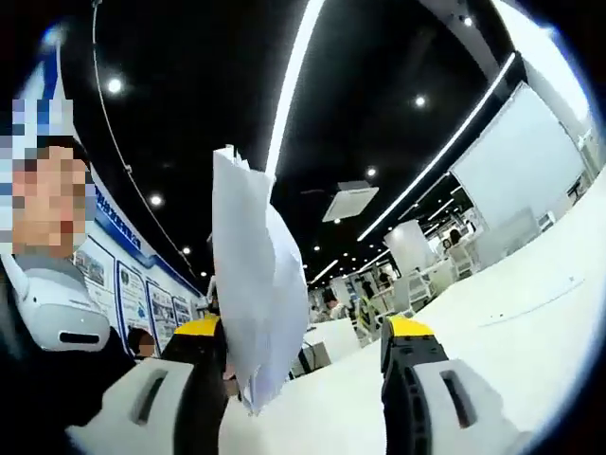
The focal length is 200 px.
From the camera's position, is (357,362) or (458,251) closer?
(357,362)

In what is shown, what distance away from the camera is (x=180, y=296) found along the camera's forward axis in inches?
133.15

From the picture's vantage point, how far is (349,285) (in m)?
4.921

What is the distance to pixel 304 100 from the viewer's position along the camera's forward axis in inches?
79.47

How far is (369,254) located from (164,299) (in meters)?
4.868

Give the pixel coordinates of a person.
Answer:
[53, 199]

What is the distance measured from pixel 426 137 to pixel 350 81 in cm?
208.0

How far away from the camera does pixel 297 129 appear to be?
93.04 inches

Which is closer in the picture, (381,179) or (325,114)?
(325,114)

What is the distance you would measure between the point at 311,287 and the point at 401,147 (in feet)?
13.150

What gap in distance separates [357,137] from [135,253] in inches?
140.11

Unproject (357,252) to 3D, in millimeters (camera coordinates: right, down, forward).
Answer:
(1439, 587, 5163)

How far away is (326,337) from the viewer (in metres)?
1.856

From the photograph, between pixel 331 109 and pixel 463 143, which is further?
pixel 463 143

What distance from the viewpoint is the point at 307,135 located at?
8.118 ft

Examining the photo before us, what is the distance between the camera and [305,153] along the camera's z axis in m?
2.740

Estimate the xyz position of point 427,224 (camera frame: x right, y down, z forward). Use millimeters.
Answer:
(3761, -193, 5215)

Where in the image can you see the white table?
(502, 313)

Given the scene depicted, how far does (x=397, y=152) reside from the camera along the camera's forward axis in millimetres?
3185
